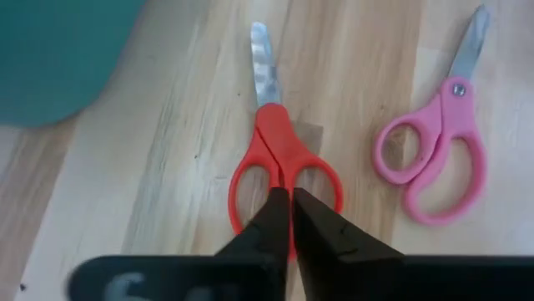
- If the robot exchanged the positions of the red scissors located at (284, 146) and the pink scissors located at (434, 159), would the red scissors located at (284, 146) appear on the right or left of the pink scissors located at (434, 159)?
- Right.
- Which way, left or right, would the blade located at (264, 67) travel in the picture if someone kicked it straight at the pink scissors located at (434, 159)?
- Right.
